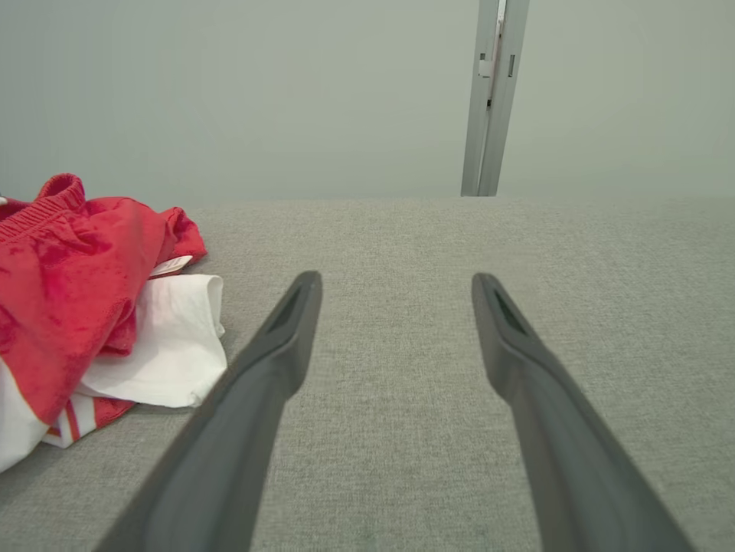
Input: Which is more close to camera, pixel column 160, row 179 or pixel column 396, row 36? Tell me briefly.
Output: Pixel column 396, row 36, it seems.
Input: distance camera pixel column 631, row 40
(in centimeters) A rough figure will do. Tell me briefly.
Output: Somewhere near 58 centimeters.
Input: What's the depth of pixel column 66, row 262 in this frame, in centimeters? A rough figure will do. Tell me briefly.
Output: Looks like 22 centimeters.
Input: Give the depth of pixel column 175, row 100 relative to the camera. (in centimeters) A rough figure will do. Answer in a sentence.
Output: The camera is 66 centimeters from pixel column 175, row 100.
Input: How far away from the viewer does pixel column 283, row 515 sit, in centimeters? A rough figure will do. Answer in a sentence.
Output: Its depth is about 17 centimeters.
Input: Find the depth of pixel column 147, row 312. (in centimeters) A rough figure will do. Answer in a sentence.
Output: The depth is 24 centimeters.
